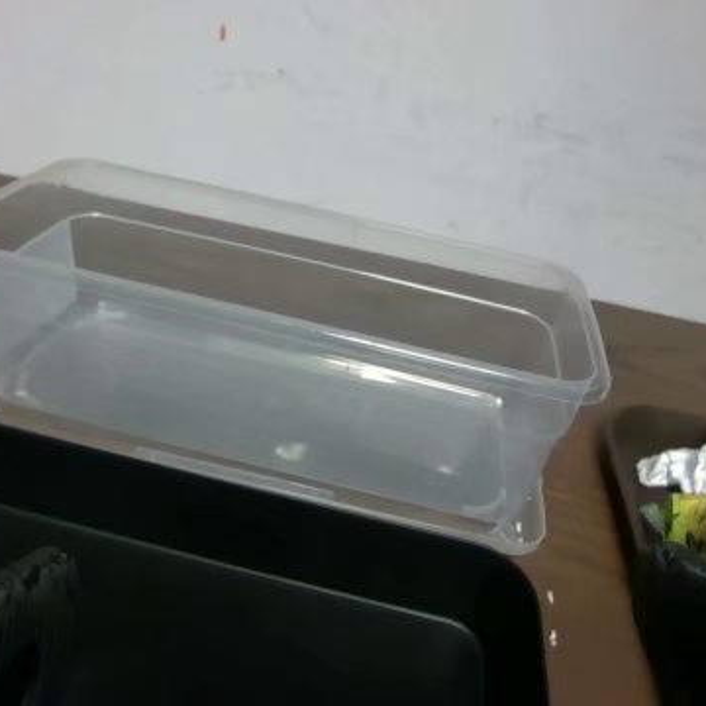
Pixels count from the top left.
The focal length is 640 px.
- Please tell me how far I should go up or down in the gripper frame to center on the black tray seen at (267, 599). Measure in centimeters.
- Shift 14.6 centimeters down.
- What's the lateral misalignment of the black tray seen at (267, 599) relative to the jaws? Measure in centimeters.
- Something like 3.7 centimeters left.
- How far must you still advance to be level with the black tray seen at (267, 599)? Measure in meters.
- Something like 0.131 meters.
